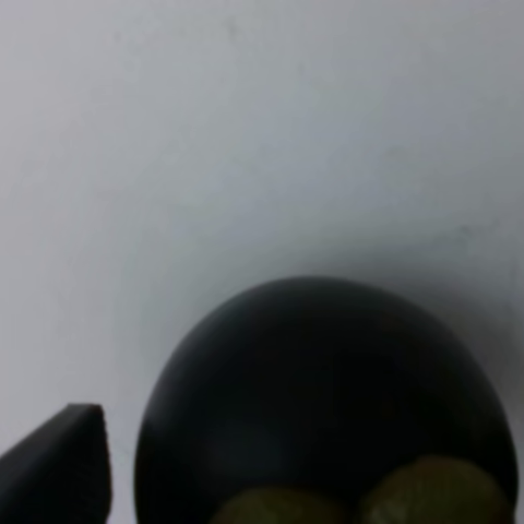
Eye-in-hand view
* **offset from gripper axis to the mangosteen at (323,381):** 0.1 inches left / 0.9 inches up
